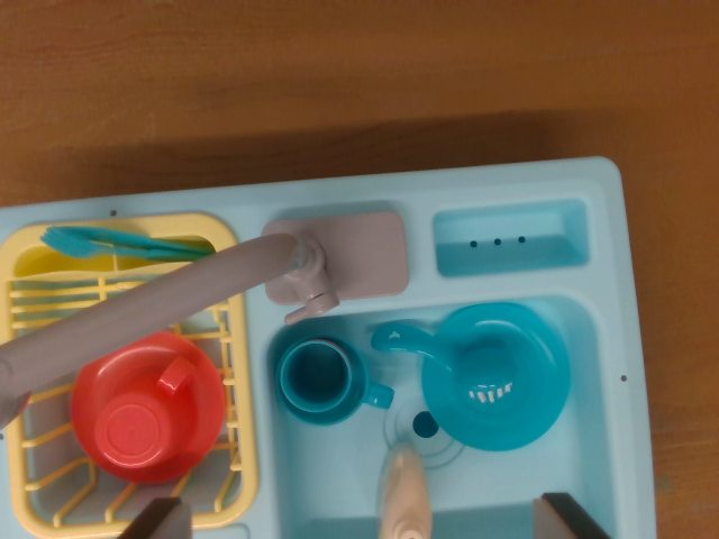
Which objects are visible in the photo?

The photo shows a toy sink with a grey faucet, a dish rack holding red dishes and a teal utensil, a teal cup, a teal bowl, a teal ladle-like utensil, a pale elongated object, and the gripper's fingers, all above a brown wooden surface.

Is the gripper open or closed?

The gripper is open, with its two dark fingers set well apart at the bottom edge of the photo.

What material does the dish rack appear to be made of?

The dish rack appears to be made of plastic.

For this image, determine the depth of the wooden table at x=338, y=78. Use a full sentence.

The wooden table at x=338, y=78 lies at roughly 51.7 cm from the camera.

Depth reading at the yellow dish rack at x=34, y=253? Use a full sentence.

Seen from the camera, the yellow dish rack at x=34, y=253 lies at a depth of 41.1 cm.

